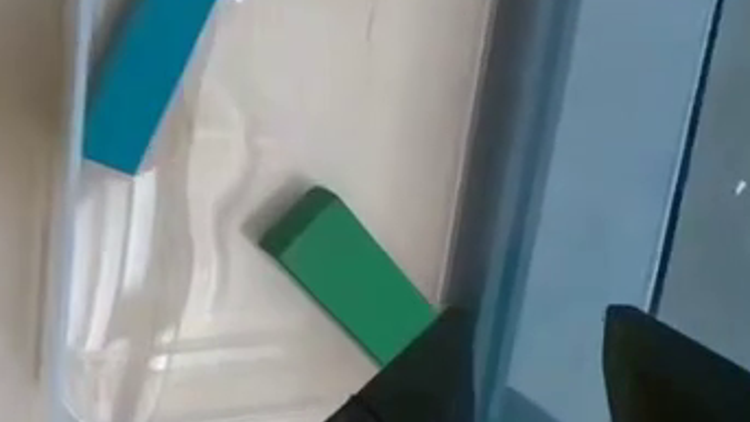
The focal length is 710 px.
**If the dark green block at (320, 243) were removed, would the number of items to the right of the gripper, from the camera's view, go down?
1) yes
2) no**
2

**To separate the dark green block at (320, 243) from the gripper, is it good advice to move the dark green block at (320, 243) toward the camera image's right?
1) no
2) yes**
1

